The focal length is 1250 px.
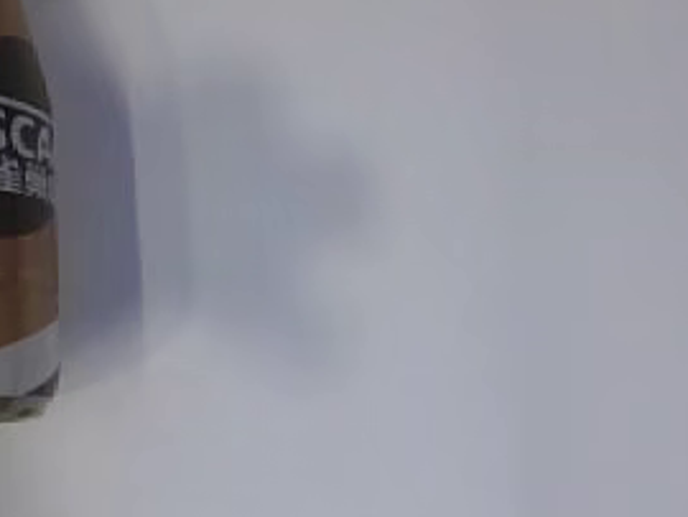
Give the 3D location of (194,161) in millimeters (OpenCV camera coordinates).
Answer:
(-39, -25, 328)

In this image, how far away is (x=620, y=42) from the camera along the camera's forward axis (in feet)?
1.133

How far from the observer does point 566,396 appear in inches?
13.14

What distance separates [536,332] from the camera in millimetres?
334

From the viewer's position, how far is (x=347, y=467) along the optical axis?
325 millimetres

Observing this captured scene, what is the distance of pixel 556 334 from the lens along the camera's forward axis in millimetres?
335

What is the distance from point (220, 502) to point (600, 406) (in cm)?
10.4

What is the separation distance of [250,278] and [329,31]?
0.228 ft

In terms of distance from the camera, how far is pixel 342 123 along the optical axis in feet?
1.096

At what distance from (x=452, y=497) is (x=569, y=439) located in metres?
0.035

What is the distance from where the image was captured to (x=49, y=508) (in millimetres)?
315

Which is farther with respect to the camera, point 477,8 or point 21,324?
point 477,8

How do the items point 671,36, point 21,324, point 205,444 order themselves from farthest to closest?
point 671,36 → point 205,444 → point 21,324

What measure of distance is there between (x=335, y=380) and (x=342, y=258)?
0.106ft

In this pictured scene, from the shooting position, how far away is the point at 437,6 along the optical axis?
34.0cm

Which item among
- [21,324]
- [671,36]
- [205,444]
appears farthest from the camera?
[671,36]

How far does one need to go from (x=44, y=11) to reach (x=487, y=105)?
119 mm

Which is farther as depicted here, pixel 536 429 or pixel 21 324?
pixel 536 429

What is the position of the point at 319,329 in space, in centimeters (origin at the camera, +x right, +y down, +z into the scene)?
(-0.6, 1.9, 32.8)

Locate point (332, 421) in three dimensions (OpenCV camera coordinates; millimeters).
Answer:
(-3, 43, 326)

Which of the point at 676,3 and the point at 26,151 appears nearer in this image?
the point at 26,151

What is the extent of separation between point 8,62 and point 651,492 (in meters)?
0.197

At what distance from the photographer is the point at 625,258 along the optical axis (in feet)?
1.114
